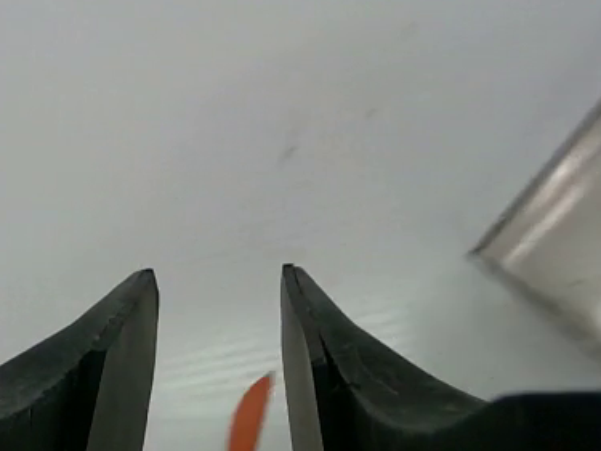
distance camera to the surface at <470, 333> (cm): 27.6
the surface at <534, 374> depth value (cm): 26.4
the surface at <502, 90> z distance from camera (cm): 28.8
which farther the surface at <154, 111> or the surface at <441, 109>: surface at <154, 111>
